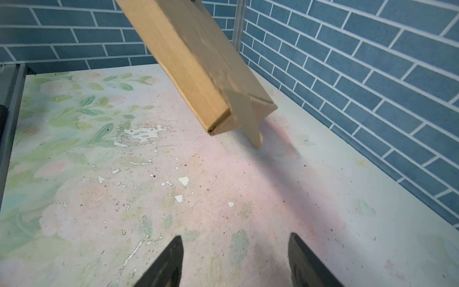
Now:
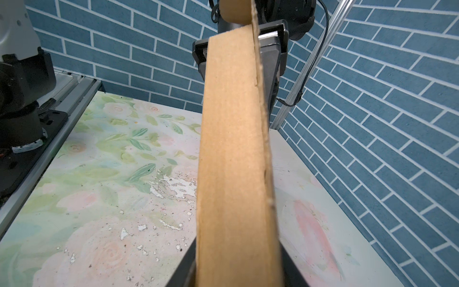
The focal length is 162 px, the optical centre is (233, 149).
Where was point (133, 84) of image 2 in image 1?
[62, 55]
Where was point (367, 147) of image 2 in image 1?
[315, 38]
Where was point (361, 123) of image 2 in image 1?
[306, 14]
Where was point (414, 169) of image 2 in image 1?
[355, 42]
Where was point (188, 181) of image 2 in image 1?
[149, 127]
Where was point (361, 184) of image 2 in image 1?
[316, 79]
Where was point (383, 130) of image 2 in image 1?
[326, 12]
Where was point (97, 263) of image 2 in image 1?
[86, 202]
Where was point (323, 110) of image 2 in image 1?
[272, 14]
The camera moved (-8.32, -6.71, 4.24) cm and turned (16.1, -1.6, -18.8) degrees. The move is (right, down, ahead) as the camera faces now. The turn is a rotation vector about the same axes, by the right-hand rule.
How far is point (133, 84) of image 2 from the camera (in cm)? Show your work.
Match in image 1: (62, 55)
Lens distortion: small, but non-square pixels can throw off triangulation
Depth by eye ≈ 54.6 cm
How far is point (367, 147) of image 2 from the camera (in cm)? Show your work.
Match in image 1: (315, 38)
Lens distortion: small, but non-square pixels can throw off triangulation
Depth by eye ≈ 50.4 cm
